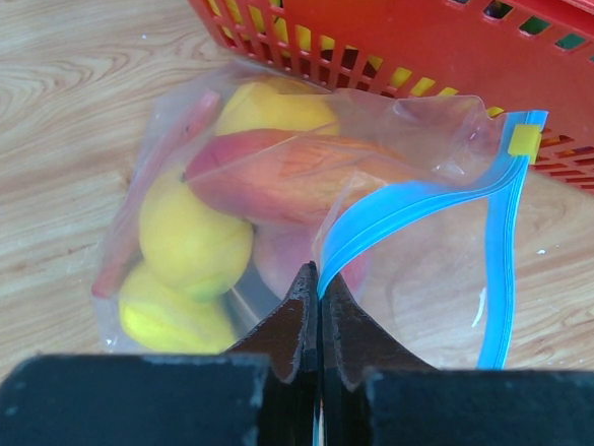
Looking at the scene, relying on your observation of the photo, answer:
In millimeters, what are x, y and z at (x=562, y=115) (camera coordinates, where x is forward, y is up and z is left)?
(219, 56, -139)

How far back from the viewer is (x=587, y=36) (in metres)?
0.140

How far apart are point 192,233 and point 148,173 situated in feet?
0.262

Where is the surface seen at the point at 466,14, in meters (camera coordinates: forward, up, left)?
(0.167, 0.082, -0.066)

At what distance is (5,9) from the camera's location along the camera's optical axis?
1.128 ft

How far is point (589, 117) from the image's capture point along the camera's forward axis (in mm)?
209

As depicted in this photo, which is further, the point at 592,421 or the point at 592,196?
the point at 592,196

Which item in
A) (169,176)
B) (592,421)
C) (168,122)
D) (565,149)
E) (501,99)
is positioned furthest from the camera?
(168,122)

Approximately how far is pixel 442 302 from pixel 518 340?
73mm

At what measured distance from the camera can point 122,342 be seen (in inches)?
13.05

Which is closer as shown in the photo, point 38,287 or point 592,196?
point 38,287

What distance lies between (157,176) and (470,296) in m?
0.262

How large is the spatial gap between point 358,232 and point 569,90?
134mm

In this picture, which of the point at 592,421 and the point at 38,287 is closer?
the point at 592,421

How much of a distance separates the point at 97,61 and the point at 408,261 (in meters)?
0.288

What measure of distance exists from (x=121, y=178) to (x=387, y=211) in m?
0.259

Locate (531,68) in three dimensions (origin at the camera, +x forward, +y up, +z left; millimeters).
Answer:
(185, 68, -103)

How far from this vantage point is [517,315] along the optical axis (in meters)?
0.351

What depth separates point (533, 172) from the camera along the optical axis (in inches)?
14.08

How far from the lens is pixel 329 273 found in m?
0.128

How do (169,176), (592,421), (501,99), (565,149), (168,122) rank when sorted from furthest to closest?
(168,122) > (169,176) > (565,149) > (501,99) > (592,421)

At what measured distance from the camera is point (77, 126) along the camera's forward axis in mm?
342

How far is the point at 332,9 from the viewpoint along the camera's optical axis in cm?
20.9
